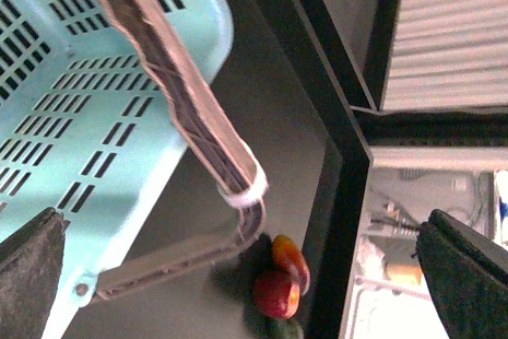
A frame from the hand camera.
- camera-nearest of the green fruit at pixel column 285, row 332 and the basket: the basket
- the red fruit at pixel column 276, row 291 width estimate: 7.7cm
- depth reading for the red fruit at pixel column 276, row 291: 72.8cm
